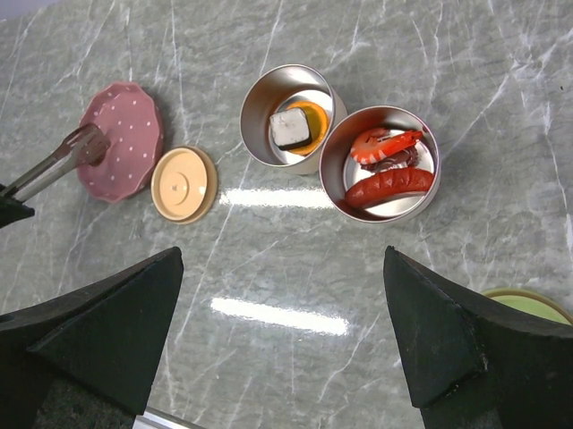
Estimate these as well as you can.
Question: With respect to the gripper, is the tan lid near column 183, row 180 located on the left or on the right?
Answer: left

Question: Is the red sausage near column 372, row 189 still farther away than 7.5 cm along the line the tool tip is pointing?
Answer: Yes.

Question: The tan lid near column 183, row 180 — depth? I need it in centimetres. Digits only.
Answer: 50.7

